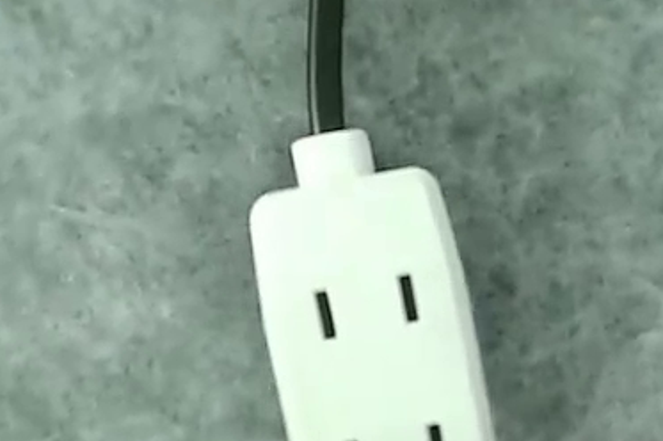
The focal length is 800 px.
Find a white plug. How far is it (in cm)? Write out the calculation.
Position in the image: (361, 281)
Endpoints: (269, 344), (469, 302)
Span in the image = sqrt((469 - 269)^2 + (344 - 302)^2) = 204 px
Actual span ≈ 2.9 cm
Distance from the camera = focal length * actual span / span in the image = 800 * 2.9 / 204 = 11.4 cm
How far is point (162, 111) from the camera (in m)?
0.125
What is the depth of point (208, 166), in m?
0.127
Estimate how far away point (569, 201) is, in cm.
13.7
